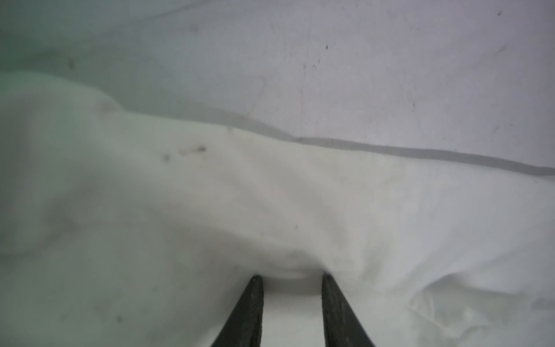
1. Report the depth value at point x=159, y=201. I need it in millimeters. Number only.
85
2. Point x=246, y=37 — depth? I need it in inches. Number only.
3.5
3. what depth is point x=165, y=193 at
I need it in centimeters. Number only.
8.5
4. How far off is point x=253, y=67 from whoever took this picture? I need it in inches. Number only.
3.6
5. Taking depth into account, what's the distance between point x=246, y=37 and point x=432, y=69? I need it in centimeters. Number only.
10.7
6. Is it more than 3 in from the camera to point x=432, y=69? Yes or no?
yes
